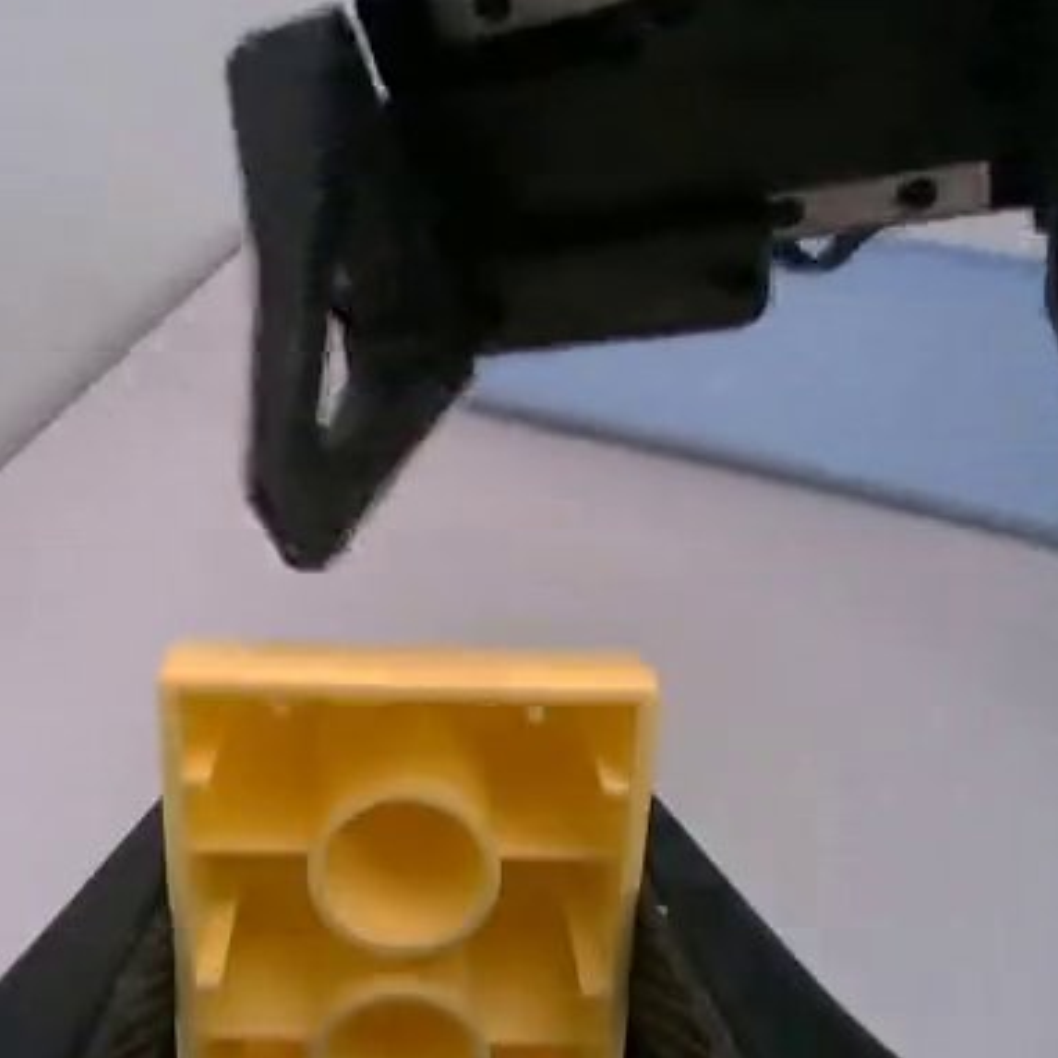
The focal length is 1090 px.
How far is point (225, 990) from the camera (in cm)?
7.3
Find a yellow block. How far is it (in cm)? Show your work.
Pixel: (408, 826)
Edges: (170, 875), (638, 875)
Size in the image = 638 − 170 = 468 px
Physical size ≈ 3.2 cm
Depth = focal length × physical size ÷ size in the image = 1090 × 3.2 ÷ 468 = 7.5 cm
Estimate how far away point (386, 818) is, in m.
0.071
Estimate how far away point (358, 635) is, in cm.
47.4
